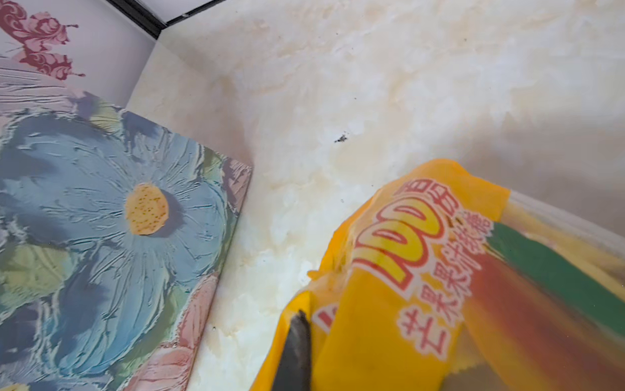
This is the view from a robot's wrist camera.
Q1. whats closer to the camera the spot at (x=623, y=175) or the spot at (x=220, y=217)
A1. The spot at (x=623, y=175).

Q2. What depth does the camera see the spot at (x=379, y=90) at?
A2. 31.7 centimetres.

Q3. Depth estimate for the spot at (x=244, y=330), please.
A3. 31.8 centimetres.

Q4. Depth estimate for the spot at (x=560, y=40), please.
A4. 23.7 centimetres.

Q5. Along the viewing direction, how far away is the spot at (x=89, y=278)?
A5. 23.0 centimetres.

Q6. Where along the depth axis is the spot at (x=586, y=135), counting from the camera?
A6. 21.3 centimetres.

